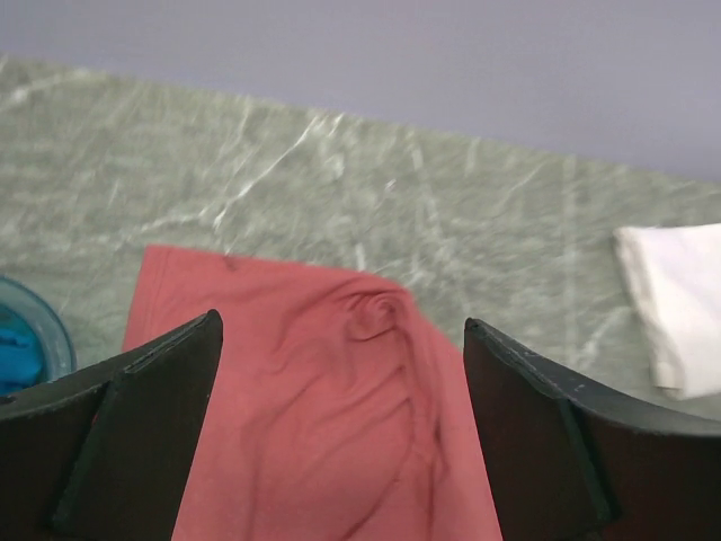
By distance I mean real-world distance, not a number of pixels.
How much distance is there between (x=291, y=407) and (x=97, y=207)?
248 millimetres

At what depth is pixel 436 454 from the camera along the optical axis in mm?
400

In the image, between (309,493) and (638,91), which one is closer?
(309,493)

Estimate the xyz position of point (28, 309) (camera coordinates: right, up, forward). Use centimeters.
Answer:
(-21.2, -2.3, 28.0)

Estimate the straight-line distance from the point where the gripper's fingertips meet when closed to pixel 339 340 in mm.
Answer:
267

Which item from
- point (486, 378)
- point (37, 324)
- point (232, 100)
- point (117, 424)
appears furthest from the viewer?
point (232, 100)

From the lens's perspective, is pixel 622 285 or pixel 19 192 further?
pixel 622 285

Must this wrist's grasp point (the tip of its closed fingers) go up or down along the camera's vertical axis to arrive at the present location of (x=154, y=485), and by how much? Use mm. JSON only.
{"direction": "down", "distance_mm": 32}

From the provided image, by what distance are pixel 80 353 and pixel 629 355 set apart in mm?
561

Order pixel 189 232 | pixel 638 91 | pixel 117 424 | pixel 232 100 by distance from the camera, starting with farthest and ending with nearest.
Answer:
pixel 638 91 > pixel 232 100 > pixel 189 232 > pixel 117 424

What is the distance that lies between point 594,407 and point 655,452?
23mm

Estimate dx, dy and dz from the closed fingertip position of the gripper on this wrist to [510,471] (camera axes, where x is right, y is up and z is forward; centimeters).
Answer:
(4.1, -2.8, -4.8)

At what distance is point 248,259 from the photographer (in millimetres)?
414

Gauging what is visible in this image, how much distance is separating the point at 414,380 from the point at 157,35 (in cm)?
41.0

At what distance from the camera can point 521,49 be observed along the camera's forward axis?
0.450 meters

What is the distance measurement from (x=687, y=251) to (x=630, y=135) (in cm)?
17.1

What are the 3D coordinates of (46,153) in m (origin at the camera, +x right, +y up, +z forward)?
(-0.284, 0.109, 0.396)

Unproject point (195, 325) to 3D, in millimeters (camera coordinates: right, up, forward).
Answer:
(-49, -15, 131)

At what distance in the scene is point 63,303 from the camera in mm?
356

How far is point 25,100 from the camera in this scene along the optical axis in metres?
0.408

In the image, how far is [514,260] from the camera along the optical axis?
0.510m

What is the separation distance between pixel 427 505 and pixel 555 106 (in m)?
0.465

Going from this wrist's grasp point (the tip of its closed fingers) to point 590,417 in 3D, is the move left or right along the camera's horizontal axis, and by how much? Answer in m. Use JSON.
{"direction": "right", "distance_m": 0.042}

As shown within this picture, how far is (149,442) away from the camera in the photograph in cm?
10.0

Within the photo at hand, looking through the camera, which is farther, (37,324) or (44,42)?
(44,42)

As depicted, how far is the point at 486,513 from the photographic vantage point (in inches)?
15.43

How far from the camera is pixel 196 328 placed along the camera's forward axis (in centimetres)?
12.8
